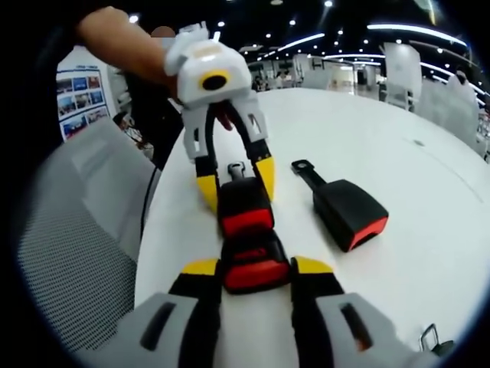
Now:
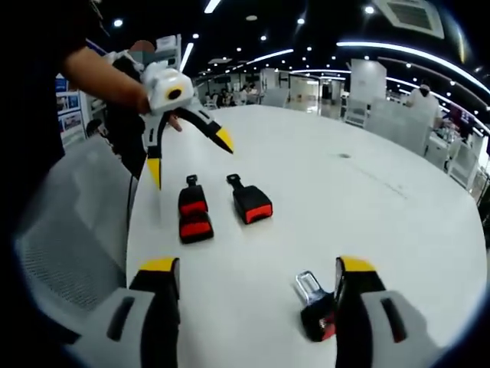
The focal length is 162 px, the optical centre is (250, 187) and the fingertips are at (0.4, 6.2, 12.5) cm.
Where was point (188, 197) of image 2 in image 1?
[236, 200]
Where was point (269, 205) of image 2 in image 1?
[385, 218]
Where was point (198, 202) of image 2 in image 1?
[257, 210]
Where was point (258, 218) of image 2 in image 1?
[365, 240]
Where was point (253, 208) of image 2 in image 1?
[362, 224]
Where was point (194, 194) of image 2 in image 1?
[248, 195]
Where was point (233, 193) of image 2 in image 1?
[315, 193]
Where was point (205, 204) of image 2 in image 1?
[270, 214]
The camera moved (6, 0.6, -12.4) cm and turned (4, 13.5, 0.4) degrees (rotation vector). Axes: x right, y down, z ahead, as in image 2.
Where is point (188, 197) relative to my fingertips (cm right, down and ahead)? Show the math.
Same point in image 1: (236, 200)
Lens distortion: small
Without the rotation = (236, 200) rotated by (-4, -13.5, -0.4) degrees = (196, 213)
Disparity in y = 213 - 197 = 16 px
Pixels from centre = 213 - 187 = 26 px
Depth = (focal length × move down - pixels from centre × move ahead) / disparity = (162 × 0.6 - 26 × (-12.4)) / 16 = (97.2 - (-322.4)) / 16 = 419.6 / 16 = 26.2 cm
Right of the camera ≈ -10.6 cm
Down from the camera ≈ 1.7 cm
Offset = (right, down, depth) - fingertips = (-10.6, 1.7, 26.2) - (0.4, 6.2, 12.5) = (-11.0, -4.5, 13.7) cm
If I closed now, would that point be between the fingertips? no
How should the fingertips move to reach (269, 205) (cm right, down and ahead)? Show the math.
Same point in image 1: (385, 218)
Lens distortion: too large to triangulate
Depth ≈ 24.9 cm
Right of the camera = (x - centre x) × depth / focal length = (269 - 250) × 24.9 / 162 = 2.9 cm
Down from the camera = (y - centre y) × depth / focal length = (205 - 187) × 24.9 / 162 = 2.8 cm
Offset = (right, down, depth) - fingertips = (2.9, 2.8, 24.9) - (0.4, 6.2, 12.5) = (2.5, -3.4, 12.4) cm
If I closed now, would that point be between the fingertips? no
